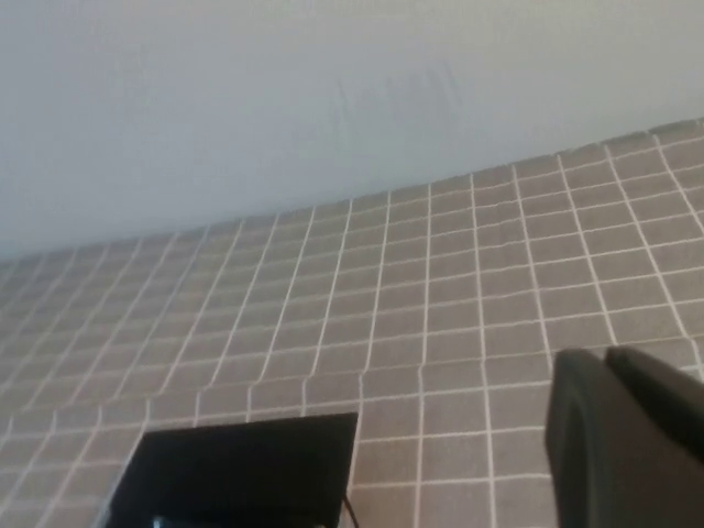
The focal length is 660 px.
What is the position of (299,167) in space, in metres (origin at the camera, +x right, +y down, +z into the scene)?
(-0.051, -0.124, 0.789)

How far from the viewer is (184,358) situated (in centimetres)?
62.9

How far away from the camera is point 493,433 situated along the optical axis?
46.0cm

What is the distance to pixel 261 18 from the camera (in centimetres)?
68.2

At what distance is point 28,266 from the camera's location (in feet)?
2.941

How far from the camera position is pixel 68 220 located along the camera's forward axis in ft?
2.885

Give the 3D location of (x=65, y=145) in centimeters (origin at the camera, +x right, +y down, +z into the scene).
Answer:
(-33.4, -15.2, 80.5)

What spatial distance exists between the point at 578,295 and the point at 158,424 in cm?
36.6

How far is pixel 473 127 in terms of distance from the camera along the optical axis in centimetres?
73.3

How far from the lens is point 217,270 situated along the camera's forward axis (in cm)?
75.2

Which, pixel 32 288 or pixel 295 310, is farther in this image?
pixel 32 288

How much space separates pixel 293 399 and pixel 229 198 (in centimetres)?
36.2

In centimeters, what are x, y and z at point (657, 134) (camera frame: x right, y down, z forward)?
(33.9, -14.7, 71.9)

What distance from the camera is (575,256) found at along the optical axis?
592mm

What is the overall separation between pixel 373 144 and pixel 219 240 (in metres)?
0.221

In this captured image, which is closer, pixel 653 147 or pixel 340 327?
pixel 340 327

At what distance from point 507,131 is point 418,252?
0.603 feet

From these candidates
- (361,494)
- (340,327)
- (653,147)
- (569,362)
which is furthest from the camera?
(653,147)

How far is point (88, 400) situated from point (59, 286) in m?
0.258

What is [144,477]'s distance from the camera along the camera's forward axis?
1.552ft

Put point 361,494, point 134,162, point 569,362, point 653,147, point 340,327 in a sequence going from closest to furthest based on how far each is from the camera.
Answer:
point 569,362
point 361,494
point 340,327
point 653,147
point 134,162

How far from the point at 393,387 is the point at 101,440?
0.252m

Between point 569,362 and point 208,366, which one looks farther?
point 208,366
